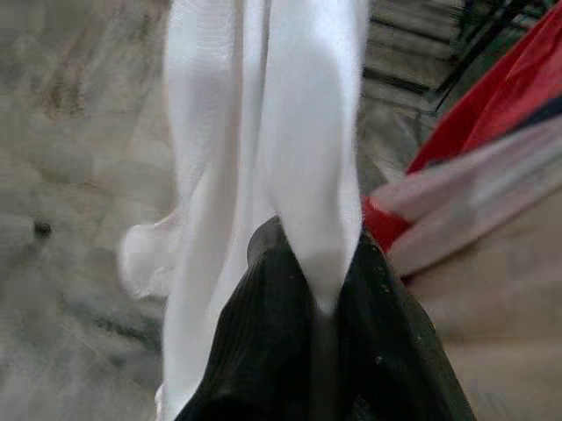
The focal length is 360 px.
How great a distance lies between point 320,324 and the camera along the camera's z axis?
0.063m

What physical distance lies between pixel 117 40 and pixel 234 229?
4.356ft

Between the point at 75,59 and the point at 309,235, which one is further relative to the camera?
the point at 75,59

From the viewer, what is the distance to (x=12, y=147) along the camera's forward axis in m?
0.894

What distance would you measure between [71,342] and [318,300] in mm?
753

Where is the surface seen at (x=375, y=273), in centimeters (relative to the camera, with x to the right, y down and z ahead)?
(1.6, 1.1, 6.0)

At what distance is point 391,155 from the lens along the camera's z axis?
1.051 meters

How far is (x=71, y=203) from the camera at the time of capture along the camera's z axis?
83.8cm

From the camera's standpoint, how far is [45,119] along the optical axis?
3.127 ft

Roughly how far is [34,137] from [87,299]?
1.610 feet

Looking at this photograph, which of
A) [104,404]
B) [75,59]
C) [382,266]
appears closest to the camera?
[382,266]

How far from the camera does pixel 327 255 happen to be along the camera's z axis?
2.52 inches

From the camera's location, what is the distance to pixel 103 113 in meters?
0.996

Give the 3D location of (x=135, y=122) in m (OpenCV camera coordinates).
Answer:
(-0.405, -0.238, 0.995)

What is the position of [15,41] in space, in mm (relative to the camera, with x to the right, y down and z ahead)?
(-825, -517, 1109)

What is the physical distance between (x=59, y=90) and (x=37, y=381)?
2.575ft

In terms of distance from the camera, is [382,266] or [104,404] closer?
[382,266]

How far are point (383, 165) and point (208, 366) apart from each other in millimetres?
1022

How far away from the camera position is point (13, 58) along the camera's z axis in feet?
3.495

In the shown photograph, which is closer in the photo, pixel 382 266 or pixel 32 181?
pixel 382 266

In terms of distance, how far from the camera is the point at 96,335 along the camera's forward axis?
672 mm

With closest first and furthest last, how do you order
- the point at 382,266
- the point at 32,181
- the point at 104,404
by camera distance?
the point at 382,266 < the point at 104,404 < the point at 32,181

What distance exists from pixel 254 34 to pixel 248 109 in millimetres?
20
